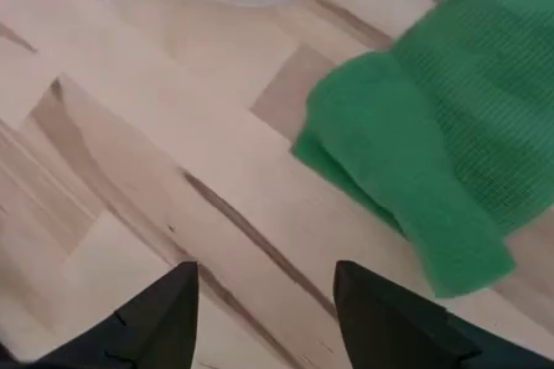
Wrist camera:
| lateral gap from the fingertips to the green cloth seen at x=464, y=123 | right by 10 centimetres |
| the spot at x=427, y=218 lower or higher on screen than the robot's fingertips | higher |
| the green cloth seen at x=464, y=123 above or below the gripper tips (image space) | above |
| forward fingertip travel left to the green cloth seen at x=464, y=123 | 9 centimetres |
